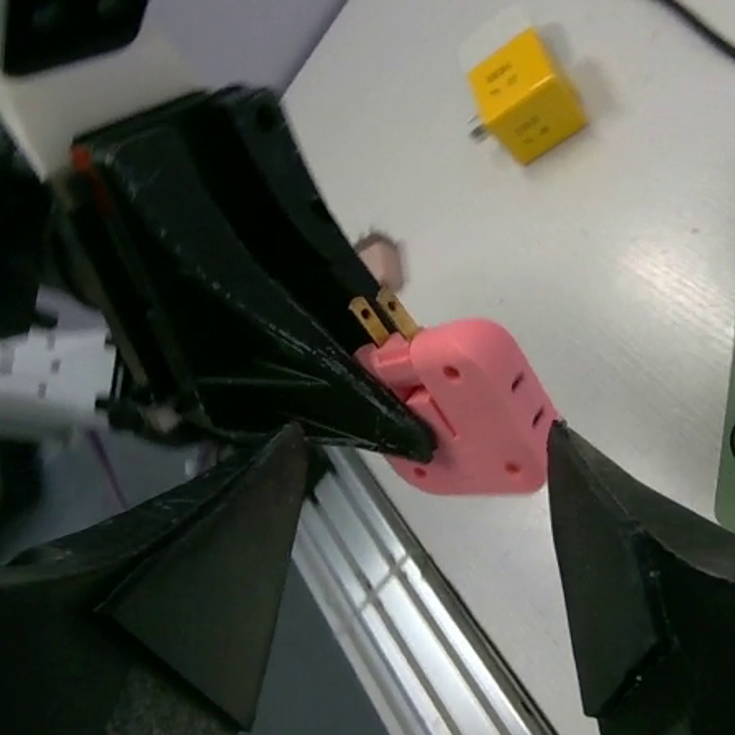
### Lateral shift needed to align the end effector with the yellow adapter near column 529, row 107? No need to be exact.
Best guess: 6 centimeters right.

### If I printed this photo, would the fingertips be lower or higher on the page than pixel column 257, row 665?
The fingertips are higher in the photo.

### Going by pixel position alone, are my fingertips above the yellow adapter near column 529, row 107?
No.

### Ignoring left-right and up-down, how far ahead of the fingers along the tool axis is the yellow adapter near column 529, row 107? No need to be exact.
I'd say 34 centimeters.

